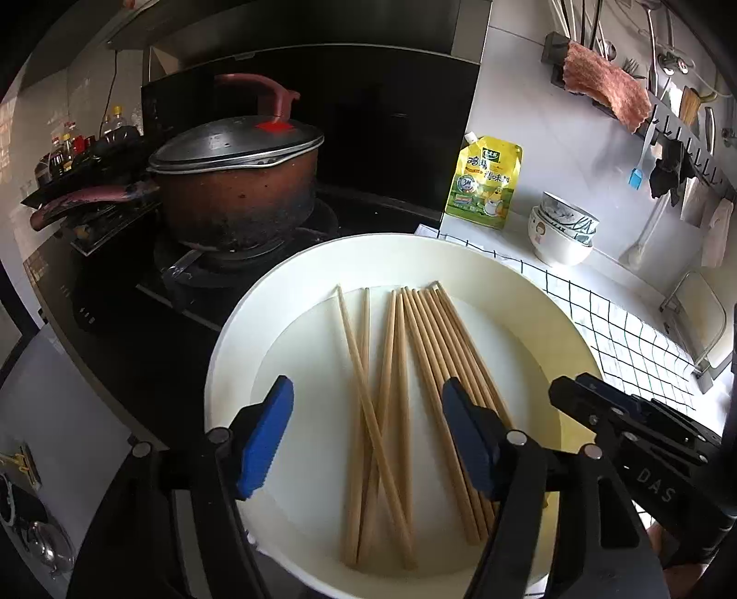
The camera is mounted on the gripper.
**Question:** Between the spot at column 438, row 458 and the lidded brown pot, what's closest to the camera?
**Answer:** The spot at column 438, row 458.

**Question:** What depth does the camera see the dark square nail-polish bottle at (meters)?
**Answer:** No dark square nail-polish bottle in view.

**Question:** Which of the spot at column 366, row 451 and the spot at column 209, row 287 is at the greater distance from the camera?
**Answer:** The spot at column 209, row 287.

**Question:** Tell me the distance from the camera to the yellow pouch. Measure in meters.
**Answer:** 0.459 m.

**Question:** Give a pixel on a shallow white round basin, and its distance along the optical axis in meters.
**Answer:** column 239, row 332, 0.169 m

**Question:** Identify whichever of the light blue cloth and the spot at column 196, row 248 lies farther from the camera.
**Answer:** Not in view.

